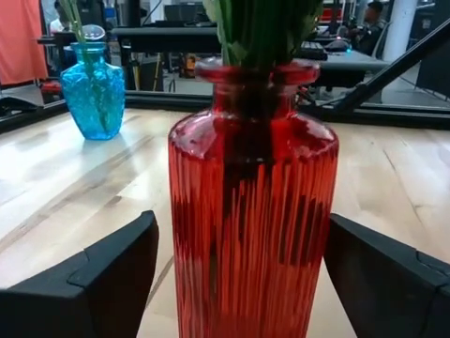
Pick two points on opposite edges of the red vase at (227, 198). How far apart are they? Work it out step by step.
Physical size ≈ 4.5 cm
Opposite edges: (171, 198), (331, 198)
Size in the image = 331 − 171 = 160 px
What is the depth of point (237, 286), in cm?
8.4
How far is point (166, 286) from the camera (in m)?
0.184
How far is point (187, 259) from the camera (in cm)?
8.9
